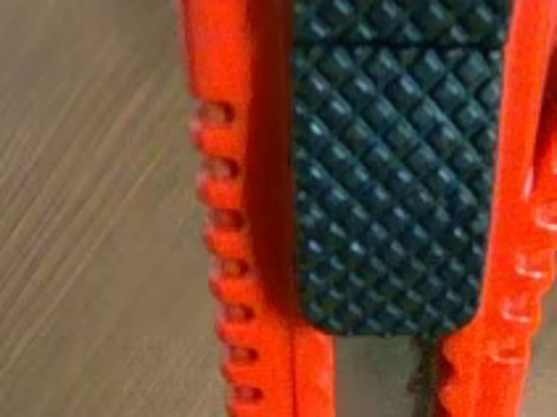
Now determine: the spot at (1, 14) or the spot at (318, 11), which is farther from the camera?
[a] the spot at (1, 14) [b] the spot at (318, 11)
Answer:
a
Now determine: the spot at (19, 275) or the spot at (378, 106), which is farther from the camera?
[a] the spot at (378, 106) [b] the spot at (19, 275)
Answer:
b
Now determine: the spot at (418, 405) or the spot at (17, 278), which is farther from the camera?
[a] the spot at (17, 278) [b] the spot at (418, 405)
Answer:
a
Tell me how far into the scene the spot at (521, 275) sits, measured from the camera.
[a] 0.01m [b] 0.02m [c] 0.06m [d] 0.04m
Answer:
c
